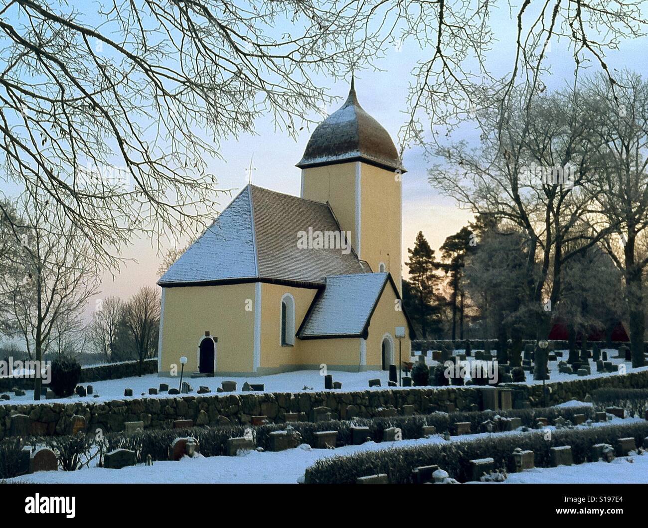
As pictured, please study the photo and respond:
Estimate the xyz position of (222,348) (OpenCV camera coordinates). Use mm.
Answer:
(-4242, 3516, 28719)

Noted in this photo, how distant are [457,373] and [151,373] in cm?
1878

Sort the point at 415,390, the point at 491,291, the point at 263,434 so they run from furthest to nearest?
the point at 491,291, the point at 415,390, the point at 263,434

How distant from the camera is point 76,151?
8.86 m

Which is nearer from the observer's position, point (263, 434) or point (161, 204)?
point (161, 204)

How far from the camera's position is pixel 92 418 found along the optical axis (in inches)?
523

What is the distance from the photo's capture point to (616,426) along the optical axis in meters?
11.8

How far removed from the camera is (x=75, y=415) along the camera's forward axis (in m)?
12.9

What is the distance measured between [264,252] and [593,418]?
1698 cm

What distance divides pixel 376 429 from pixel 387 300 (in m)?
17.7

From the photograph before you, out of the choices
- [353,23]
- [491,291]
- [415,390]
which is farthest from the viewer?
[491,291]

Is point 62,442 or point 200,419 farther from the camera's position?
point 200,419

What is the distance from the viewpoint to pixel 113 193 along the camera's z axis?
855 cm

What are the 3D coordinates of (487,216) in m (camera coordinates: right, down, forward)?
(7.25, -2.11, 30.56)

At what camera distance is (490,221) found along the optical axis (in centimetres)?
3434

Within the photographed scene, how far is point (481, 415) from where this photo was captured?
14.5 meters

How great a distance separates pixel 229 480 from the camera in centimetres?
826

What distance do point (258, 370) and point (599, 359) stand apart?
84.4ft

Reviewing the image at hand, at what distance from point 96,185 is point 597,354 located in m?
40.8

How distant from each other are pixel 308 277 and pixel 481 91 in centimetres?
2358

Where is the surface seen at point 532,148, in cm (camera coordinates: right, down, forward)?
(847, -470, 2802)

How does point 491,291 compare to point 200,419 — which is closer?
point 200,419
